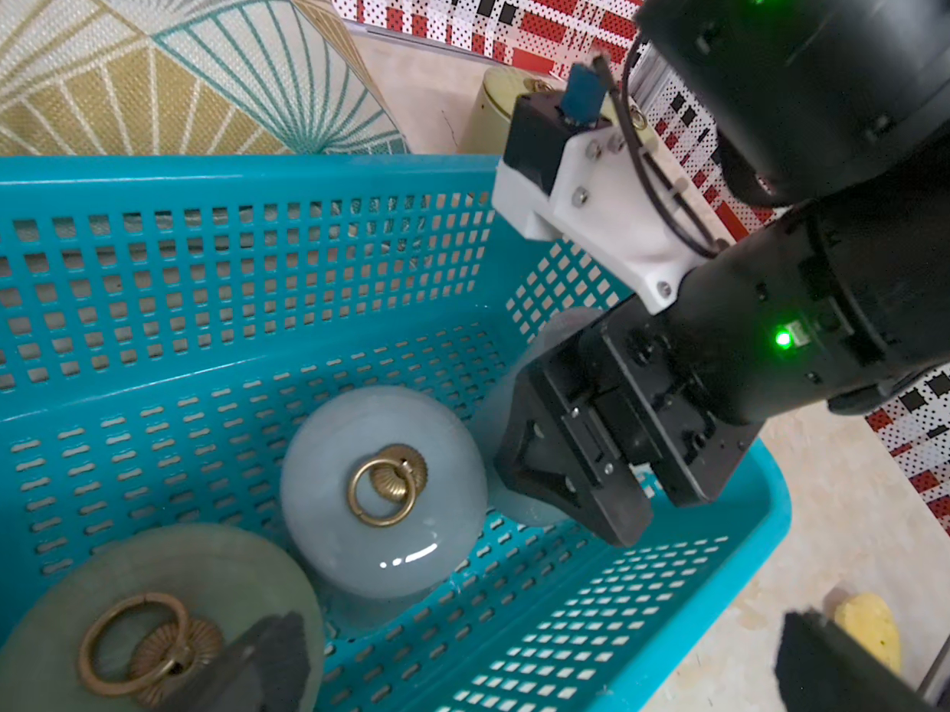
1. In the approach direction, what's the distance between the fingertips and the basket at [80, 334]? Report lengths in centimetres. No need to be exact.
approximately 14 centimetres
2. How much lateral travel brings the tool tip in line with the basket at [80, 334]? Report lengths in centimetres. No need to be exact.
20 centimetres left
